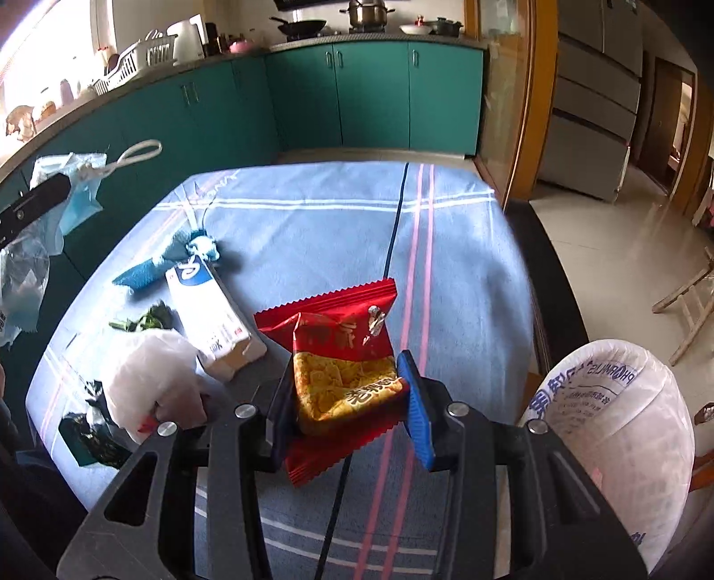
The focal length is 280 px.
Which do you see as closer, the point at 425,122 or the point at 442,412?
the point at 442,412

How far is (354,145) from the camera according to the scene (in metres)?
1.595

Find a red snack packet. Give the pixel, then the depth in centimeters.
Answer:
(339, 353), 11.2 centimeters

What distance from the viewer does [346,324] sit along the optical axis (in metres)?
0.119

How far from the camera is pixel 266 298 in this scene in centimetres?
22.0

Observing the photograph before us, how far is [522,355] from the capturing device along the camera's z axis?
0.176 metres

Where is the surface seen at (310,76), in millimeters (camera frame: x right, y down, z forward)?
(-263, -1265, 1250)

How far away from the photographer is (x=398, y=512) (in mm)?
112

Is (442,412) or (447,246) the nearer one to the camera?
(442,412)

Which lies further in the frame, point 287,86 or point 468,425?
point 287,86

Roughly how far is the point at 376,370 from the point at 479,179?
276mm

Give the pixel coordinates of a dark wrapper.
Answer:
(89, 428)

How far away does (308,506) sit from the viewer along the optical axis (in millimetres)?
116

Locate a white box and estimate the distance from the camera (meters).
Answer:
[210,312], 0.180 meters

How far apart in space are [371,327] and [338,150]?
1.783 meters

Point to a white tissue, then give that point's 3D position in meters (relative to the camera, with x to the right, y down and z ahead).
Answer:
[152,370], at (-0.108, 0.043, 0.112)

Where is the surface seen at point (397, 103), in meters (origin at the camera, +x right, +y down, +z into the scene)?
(0.248, -1.094, 1.333)

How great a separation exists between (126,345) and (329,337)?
127 millimetres

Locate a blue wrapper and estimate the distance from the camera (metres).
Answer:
[147,272], 0.236 metres

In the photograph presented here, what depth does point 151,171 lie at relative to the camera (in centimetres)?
70.0

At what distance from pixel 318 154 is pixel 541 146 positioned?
1.324 metres

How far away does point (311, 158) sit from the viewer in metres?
1.594

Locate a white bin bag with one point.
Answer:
[625, 424]
